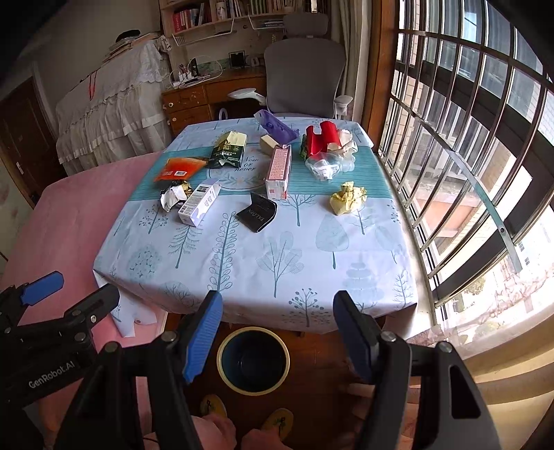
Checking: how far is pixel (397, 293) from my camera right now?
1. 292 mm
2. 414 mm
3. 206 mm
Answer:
1
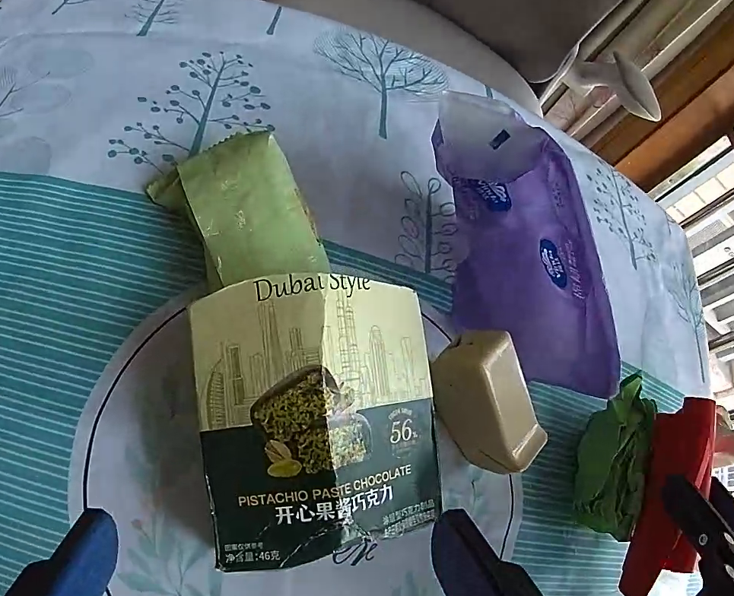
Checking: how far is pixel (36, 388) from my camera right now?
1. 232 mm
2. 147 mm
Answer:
2
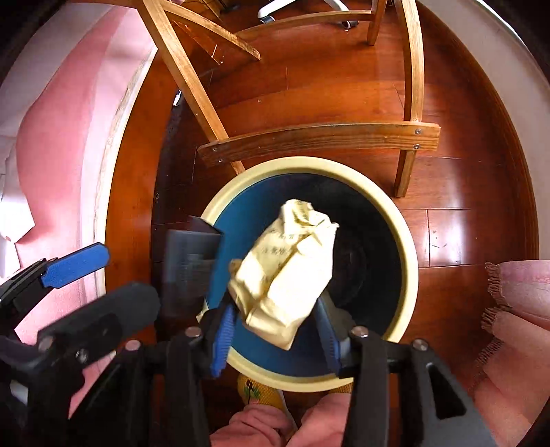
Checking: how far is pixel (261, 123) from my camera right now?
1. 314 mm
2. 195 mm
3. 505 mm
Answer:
3
